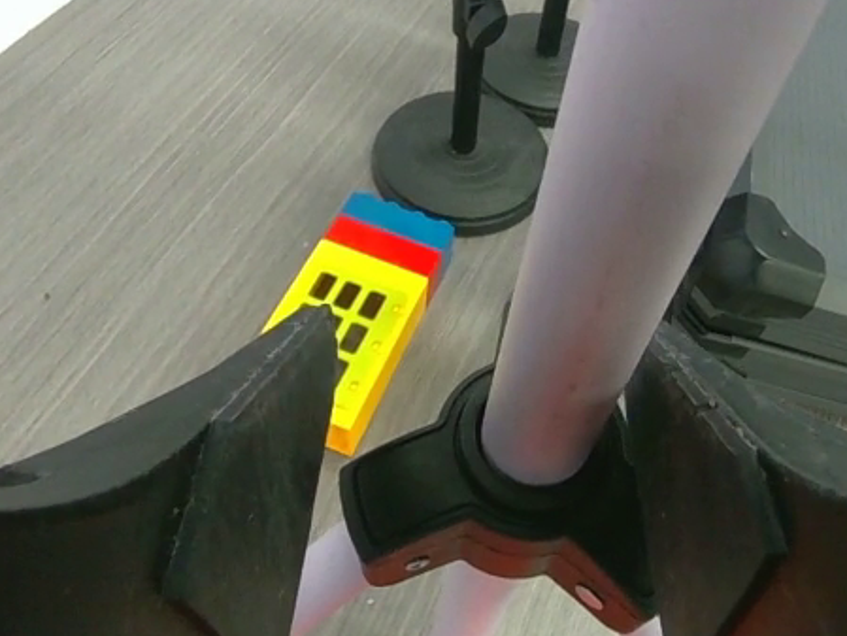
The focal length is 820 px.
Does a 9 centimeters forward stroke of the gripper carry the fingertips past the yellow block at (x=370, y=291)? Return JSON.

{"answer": false}

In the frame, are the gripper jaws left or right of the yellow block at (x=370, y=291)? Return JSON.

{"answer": "right"}

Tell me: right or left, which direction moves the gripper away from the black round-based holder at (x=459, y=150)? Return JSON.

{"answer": "right"}

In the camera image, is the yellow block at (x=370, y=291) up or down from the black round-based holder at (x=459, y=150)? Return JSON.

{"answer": "down"}

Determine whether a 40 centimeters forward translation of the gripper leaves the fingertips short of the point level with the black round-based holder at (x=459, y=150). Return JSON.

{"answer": false}

